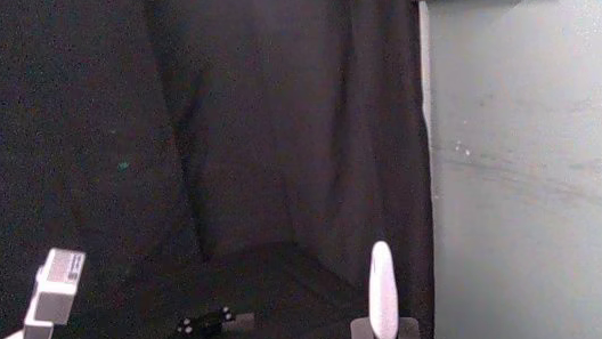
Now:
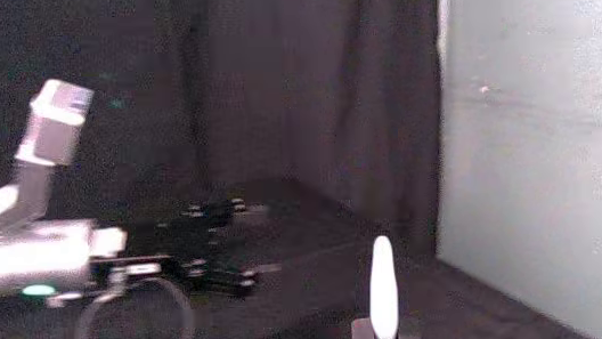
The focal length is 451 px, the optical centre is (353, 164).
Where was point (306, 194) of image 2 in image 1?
[302, 262]
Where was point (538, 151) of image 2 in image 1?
[521, 214]
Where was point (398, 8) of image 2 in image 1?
[382, 79]
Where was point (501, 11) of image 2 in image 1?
[478, 82]
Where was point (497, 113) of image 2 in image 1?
[481, 176]
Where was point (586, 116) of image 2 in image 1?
[563, 185]
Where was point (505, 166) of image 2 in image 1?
[492, 226]
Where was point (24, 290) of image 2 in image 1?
out of view
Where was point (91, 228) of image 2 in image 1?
out of view
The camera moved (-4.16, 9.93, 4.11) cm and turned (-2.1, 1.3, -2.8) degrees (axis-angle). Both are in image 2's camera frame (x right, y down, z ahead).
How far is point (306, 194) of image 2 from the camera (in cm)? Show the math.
Match in image 1: (302, 262)
Lens distortion: small
Corrected for the turn = (302, 262) rotated by (2.1, -1.3, 2.8) degrees = (288, 242)
Shift in y = 242 - 194 = 48 px
Pixels from centre = 242 - 164 = 78 px
Depth = (focal length × move down - pixels from centre × move ahead) / shift = (451 × 9.93 - 78 × 4.11) / 48 = (4478.43 - 320.58) / 48 = 4157.85 / 48 = 86.6 cm
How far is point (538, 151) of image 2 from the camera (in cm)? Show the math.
Match in image 1: (521, 214)
Lens distortion: small
Corrected for the turn = (521, 214) rotated by (2.1, -1.3, 2.8) degrees = (507, 205)
Shift in y = 205 - 151 = 54 px
Pixels from centre = 205 - 164 = 41 px
Depth = (focal length × move down - pixels from centre × move ahead) / shift = (451 × 9.93 - 41 × 4.11) / 54 = (4478.43 - 168.51) / 54 = 4309.92 / 54 = 79.8 cm
